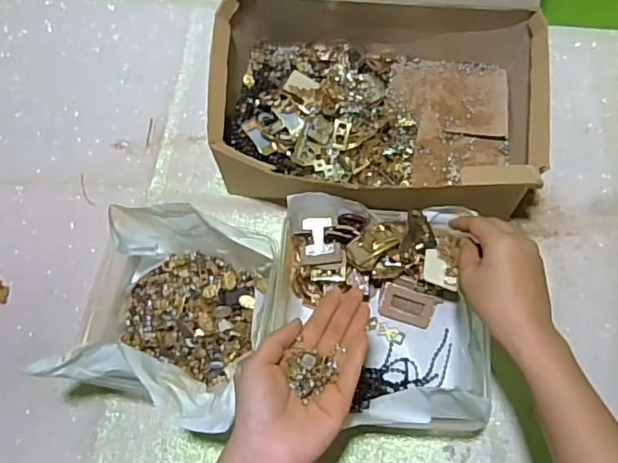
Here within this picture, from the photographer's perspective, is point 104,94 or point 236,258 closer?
point 236,258

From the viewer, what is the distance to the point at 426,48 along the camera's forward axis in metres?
0.66

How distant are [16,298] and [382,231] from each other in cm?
39.0

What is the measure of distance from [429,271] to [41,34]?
0.55 meters

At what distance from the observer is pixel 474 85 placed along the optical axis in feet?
2.12

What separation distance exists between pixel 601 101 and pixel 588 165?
8.5 cm

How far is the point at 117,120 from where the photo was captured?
66.2cm

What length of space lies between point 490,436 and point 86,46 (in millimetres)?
640

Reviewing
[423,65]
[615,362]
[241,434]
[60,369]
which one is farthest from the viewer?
[423,65]

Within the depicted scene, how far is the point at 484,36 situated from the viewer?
0.63 metres

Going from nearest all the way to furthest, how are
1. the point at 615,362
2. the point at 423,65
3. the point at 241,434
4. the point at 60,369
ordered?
the point at 241,434
the point at 60,369
the point at 615,362
the point at 423,65

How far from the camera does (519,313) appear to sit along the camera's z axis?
15.89 inches

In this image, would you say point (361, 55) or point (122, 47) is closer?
point (361, 55)

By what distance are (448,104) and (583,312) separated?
0.893 ft

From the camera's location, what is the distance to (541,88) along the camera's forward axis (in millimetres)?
536

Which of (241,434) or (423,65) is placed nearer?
(241,434)

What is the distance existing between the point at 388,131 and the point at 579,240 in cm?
23.8

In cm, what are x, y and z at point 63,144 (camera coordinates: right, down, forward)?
(-28.1, -10.0, 65.3)

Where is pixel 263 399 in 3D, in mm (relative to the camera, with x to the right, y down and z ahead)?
(-32, 119, 396)

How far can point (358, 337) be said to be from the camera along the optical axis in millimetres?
423

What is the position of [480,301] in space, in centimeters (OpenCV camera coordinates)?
(13.3, 5.4, 42.4)

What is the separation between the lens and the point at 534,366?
390mm

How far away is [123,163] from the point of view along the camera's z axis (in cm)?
64.3
